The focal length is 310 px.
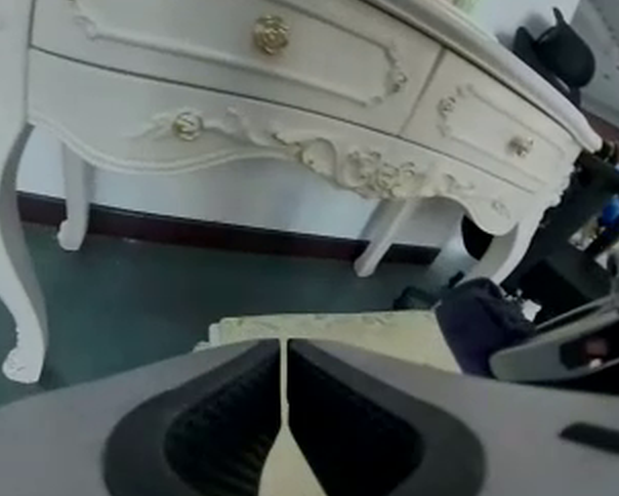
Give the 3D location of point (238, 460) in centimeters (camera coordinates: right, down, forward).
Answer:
(-2.0, 6.8, 9.0)

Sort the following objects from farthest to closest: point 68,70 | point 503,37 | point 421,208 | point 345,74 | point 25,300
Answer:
point 421,208
point 503,37
point 25,300
point 345,74
point 68,70

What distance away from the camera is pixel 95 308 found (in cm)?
65.6

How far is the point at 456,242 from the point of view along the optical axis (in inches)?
55.96

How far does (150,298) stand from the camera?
2.460 feet

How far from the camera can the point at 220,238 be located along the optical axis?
3.081ft

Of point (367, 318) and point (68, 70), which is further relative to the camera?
point (367, 318)

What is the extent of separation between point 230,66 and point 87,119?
138 mm

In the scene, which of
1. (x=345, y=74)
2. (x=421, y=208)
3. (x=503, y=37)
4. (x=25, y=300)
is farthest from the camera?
(x=421, y=208)

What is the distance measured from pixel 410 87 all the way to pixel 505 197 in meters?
0.295

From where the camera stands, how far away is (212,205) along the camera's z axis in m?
0.861

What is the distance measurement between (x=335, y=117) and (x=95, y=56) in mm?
244

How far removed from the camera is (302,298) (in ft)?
3.240

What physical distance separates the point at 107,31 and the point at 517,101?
1.644 feet

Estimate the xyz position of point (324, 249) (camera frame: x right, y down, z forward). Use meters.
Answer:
(0.056, 0.005, 1.124)

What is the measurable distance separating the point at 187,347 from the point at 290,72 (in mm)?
676

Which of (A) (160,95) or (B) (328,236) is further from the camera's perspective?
(B) (328,236)

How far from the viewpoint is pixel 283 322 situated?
324 millimetres

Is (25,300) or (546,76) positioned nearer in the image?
(25,300)

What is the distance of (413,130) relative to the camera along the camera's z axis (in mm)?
363

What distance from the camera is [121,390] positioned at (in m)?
0.073

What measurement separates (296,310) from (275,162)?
1.458 feet

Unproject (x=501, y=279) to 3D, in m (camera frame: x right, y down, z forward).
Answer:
(0.461, 0.090, 0.705)
